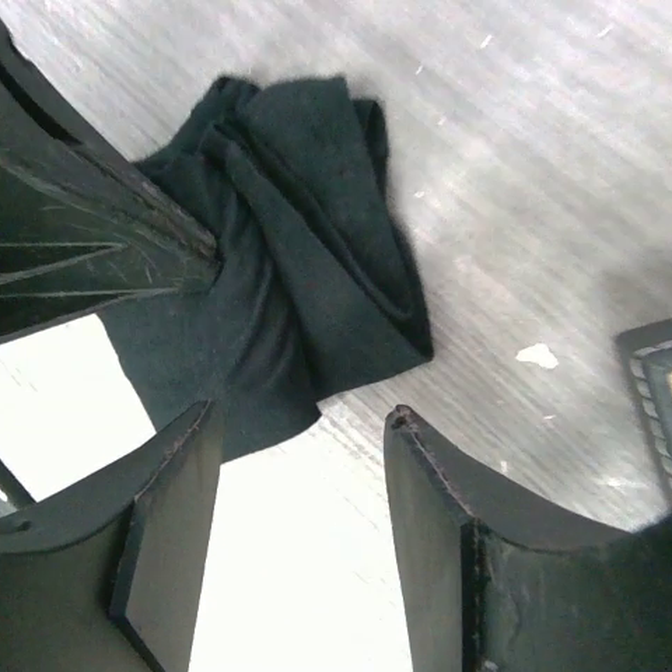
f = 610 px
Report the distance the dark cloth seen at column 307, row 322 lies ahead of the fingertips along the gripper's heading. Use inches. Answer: Something like 2.0 inches.
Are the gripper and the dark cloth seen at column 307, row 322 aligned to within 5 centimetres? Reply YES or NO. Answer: YES.
